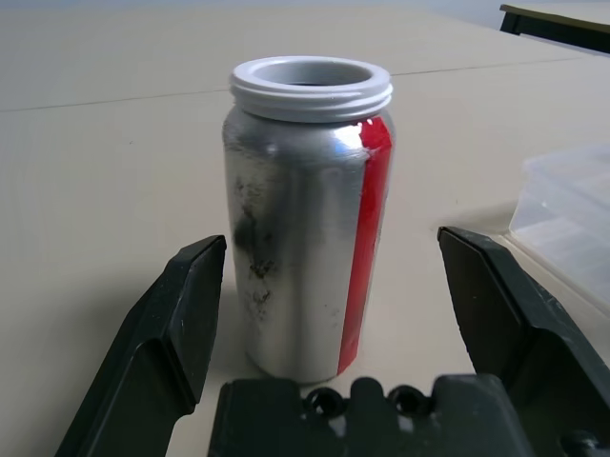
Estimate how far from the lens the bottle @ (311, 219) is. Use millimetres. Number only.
107
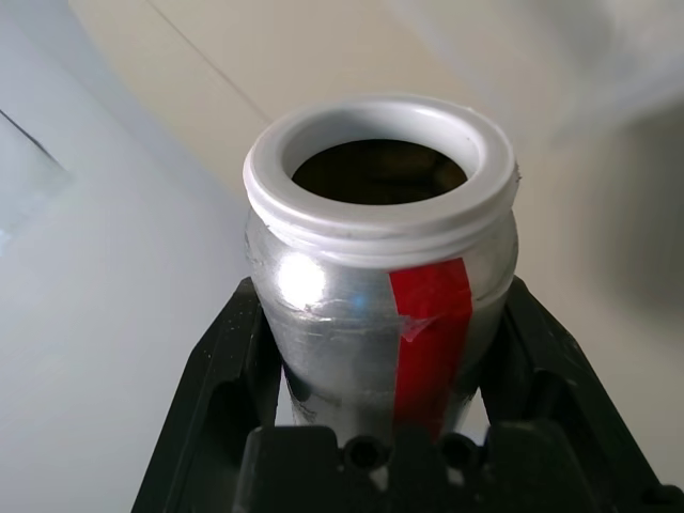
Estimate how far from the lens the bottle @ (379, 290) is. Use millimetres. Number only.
68
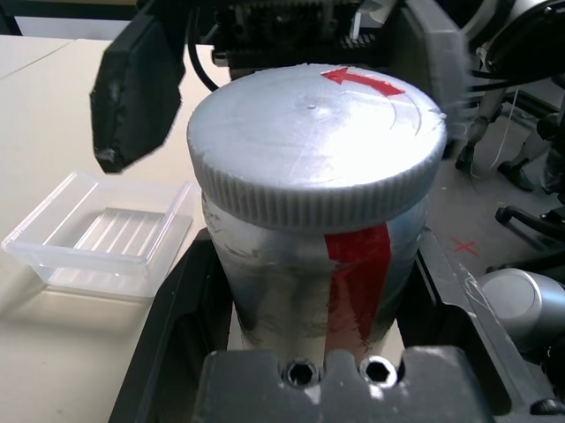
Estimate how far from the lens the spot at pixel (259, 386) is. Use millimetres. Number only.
63
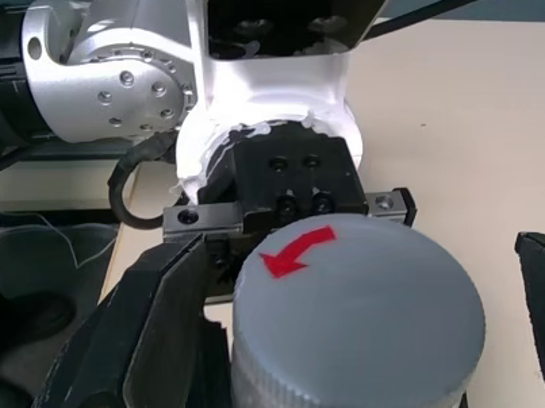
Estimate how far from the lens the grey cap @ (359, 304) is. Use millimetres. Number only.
108
